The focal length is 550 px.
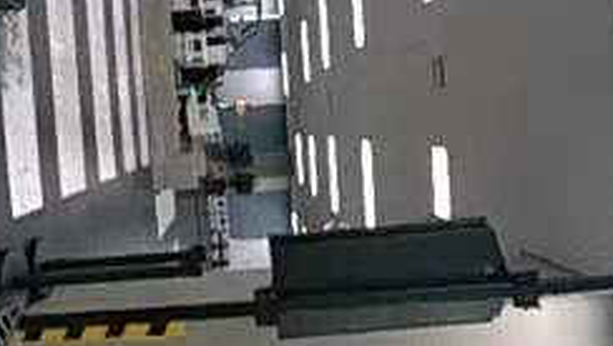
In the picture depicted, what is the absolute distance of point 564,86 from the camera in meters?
2.95

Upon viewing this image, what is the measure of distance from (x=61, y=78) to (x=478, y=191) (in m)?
2.92

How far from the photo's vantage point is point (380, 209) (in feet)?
21.40

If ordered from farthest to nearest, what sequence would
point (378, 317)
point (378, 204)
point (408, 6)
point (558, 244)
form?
point (378, 204) > point (408, 6) > point (558, 244) > point (378, 317)

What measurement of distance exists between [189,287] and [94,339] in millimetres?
597

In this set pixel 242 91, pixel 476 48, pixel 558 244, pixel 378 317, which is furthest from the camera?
pixel 242 91

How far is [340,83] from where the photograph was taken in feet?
26.11

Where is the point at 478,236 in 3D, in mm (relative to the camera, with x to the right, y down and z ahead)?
(533, 201, 1843)

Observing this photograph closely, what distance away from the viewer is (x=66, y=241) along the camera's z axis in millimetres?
3186

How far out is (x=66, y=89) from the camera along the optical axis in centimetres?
333.2

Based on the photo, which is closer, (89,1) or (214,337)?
(214,337)

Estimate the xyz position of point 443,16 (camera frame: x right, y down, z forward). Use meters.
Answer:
(1.037, -1.225, 4.395)

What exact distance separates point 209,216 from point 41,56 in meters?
10.09

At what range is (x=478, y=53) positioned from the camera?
12.633ft

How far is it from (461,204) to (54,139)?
9.716 feet

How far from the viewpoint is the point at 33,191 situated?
105.98 inches

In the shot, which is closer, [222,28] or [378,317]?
[378,317]

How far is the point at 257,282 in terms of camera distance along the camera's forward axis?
2872 millimetres

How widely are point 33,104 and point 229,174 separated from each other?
10555 millimetres

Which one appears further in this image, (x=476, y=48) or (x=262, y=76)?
(x=262, y=76)

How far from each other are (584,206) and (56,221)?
9.167 ft

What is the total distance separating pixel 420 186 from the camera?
5143 millimetres

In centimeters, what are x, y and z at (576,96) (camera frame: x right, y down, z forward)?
(128.3, -37.6, 285.2)
